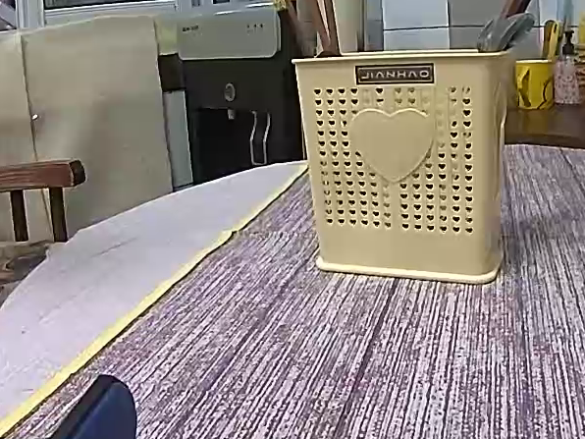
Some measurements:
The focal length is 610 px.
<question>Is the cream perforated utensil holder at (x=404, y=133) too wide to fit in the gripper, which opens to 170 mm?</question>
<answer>No</answer>
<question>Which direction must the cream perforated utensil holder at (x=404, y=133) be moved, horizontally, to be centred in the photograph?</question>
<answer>Left</answer>
